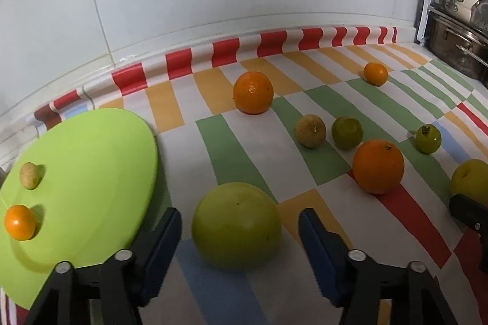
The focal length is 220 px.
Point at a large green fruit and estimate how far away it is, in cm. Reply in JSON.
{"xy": [237, 227], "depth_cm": 10.0}
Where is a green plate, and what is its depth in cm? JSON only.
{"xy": [96, 169], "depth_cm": 17.9}
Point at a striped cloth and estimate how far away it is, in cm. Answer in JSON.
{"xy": [228, 139], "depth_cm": 19.8}
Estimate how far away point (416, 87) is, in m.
0.257
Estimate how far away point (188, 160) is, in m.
0.184
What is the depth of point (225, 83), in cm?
26.9
